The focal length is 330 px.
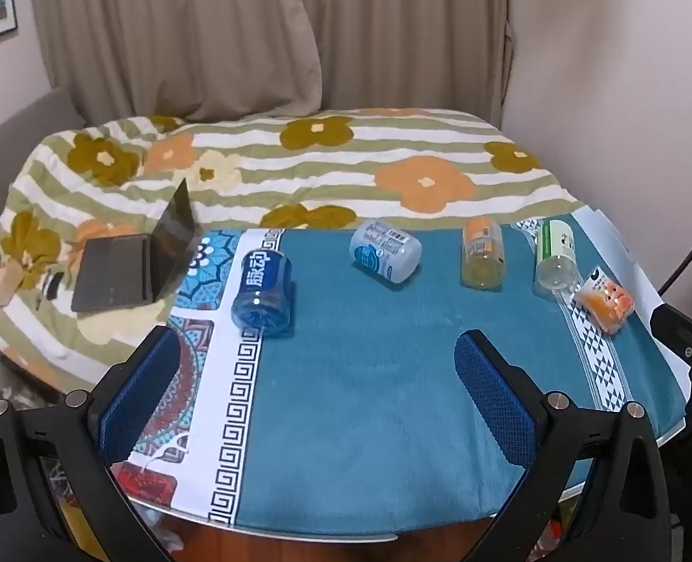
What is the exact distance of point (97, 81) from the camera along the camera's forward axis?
947mm

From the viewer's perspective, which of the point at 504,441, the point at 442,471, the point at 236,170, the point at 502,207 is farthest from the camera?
the point at 236,170

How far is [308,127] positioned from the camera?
3.506ft

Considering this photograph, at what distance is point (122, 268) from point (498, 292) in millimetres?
796

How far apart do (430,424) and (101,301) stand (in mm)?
683

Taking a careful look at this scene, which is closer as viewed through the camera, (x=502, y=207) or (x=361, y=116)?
(x=502, y=207)

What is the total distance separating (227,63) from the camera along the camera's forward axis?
1062mm

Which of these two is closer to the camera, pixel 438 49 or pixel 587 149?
pixel 587 149

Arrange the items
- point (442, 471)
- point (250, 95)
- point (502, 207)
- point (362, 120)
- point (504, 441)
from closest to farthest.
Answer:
point (504, 441) → point (442, 471) → point (502, 207) → point (362, 120) → point (250, 95)

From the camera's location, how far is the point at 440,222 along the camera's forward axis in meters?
0.772

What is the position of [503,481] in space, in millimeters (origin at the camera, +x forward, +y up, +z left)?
(246, -200, -155)

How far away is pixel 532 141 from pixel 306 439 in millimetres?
1369

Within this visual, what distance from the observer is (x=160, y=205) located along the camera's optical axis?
0.832 meters

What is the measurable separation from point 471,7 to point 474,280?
1.381 meters

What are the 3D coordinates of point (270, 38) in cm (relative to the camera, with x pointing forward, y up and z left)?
(99.1, 93.9, 28.4)

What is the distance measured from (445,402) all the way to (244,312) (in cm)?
22.8

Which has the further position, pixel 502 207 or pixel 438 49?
pixel 438 49

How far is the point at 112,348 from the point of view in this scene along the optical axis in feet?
1.823

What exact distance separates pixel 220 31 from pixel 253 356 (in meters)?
1.281

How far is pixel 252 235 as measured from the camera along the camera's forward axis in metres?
0.476

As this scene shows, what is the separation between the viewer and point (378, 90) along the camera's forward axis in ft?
4.214

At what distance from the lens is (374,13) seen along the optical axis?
101.3 centimetres

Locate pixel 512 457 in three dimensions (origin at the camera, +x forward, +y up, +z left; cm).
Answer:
(7.4, -5.1, -4.7)
